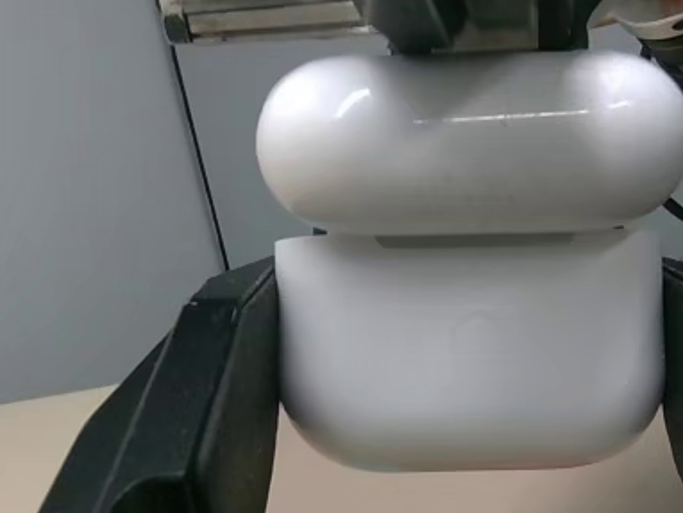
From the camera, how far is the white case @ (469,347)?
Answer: approximately 8.2cm
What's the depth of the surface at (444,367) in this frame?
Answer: approximately 8.3cm
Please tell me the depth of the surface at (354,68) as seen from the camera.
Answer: approximately 7.8cm
